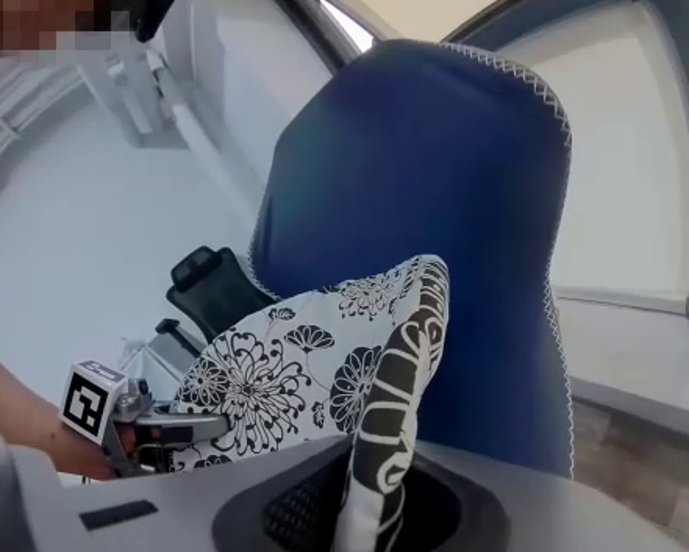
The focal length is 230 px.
I'd like to know which is nearer the camera: point (244, 311) or point (324, 374).
point (324, 374)
What's the camera's distance to point (264, 441), in inches?
9.0
What's the z-distance of point (299, 374) from the camera, in inches?
10.0
